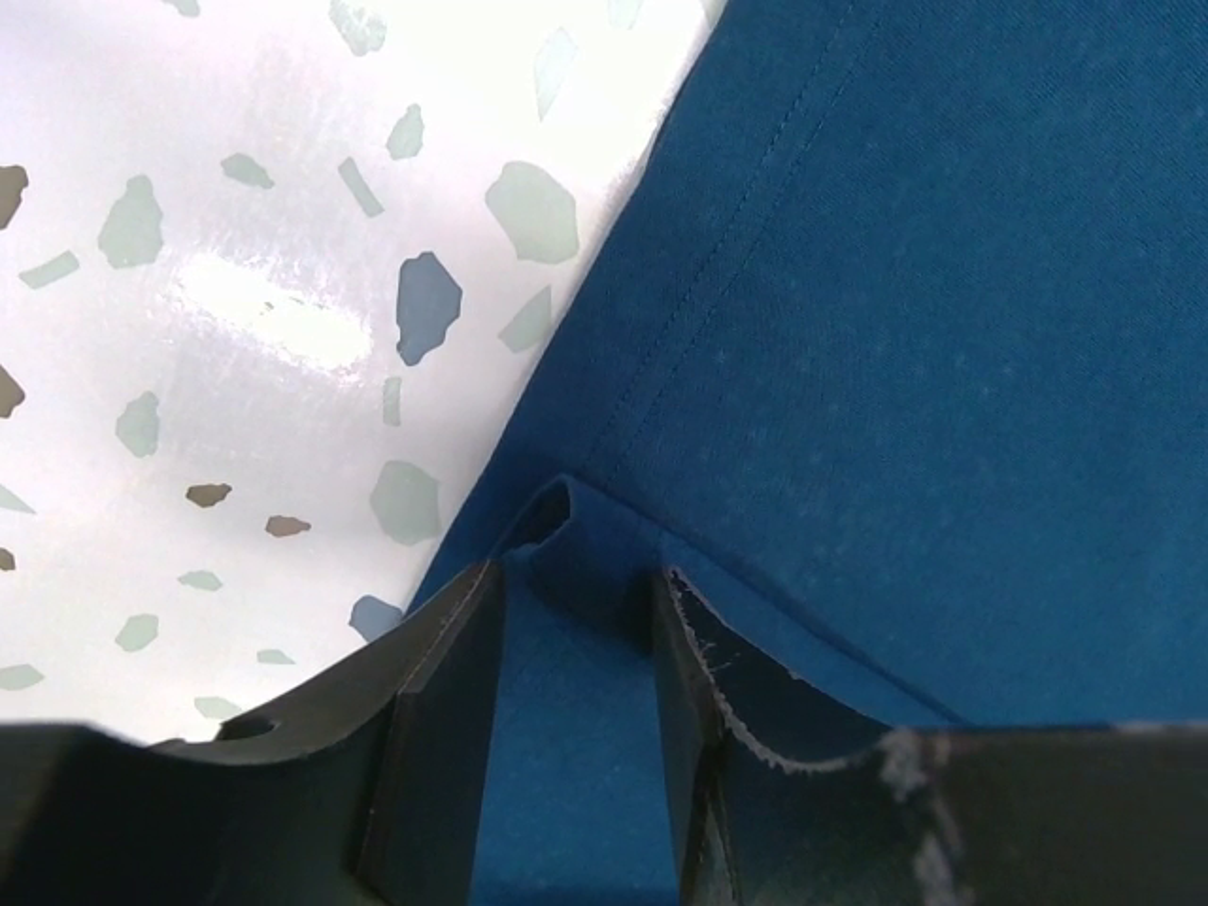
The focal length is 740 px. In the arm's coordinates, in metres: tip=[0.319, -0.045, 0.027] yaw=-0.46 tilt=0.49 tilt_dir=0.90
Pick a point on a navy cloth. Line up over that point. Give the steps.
Navy cloth: pixel (944, 340)
Where the gripper would land: (573, 565)
Error right in the image ~ 0.081 m
Error up in the image ~ 0.044 m
Image right, in the arm's axes = (cos(yaw), sin(yaw)) = (cos(-0.46), sin(-0.46)) = (0.896, -0.444)
Image up, in the arm's axes = (-sin(yaw), cos(yaw)) = (0.444, 0.896)
Move = error right * image right + error up * image up = 0.081 * (0.896, -0.444) + 0.044 * (0.444, 0.896) = (0.092, 0.003) m
Goal = tip + move = (0.319, -0.045) + (0.092, 0.003) = (0.411, -0.042) m
Length of the move = sqrt(0.092**2 + 0.003**2) = 0.092 m
Lined up to begin with (within 0.02 m)? 0.092 >= 0.02, so no
